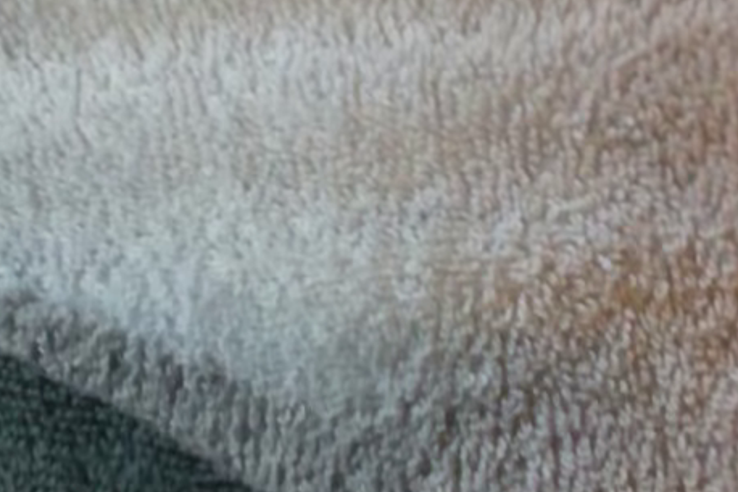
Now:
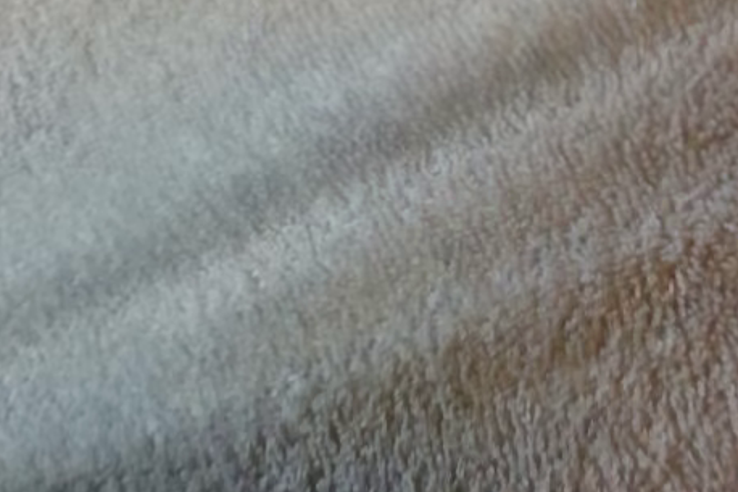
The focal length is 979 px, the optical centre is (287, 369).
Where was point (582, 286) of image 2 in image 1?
[404, 276]
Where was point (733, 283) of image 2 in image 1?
[583, 332]
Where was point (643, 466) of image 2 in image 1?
out of view
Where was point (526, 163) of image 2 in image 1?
[386, 90]
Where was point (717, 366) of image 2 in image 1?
[528, 429]
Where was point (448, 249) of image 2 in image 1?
[254, 169]
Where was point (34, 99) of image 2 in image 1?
out of view
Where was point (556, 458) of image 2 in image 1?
[303, 482]
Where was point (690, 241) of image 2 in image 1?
[550, 263]
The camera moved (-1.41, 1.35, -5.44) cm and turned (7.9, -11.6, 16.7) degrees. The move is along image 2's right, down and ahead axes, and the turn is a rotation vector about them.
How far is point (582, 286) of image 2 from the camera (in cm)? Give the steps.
Same point in image 1: (404, 276)
Lens distortion: small
With the camera's turn undone = (404, 276) rotated by (-7.9, 11.6, -16.7) degrees = (595, 348)
Parallax in y = 348 - 286 = 62 px
Pixels from centre = 348 - 369 = -21 px
Depth = (focal length × move down - pixels from centre × move ahead) / parallax = (979 × 1.35 - (-21) × (-5.44)) / 62 = (1321.65 - 114.24) / 62 = 1207.41 / 62 = 19.5 cm
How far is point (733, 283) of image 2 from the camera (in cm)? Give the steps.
Same point in image 1: (583, 332)
Lens distortion: small
With the camera's turn undone = (583, 332) rotated by (-7.9, 11.6, -16.7) degrees = (808, 347)
Parallax in x = 808 - 733 = 75 px
Pixels from centre = 808 - 287 = 521 px
Depth = (focal length × move right - pixels from centre × move ahead) / parallax = (979 × (-1.41) - 521 × (-5.44)) / 75 = (-1380.39 - (-2834.24)) / 75 = 1453.85 / 75 = 19.4 cm
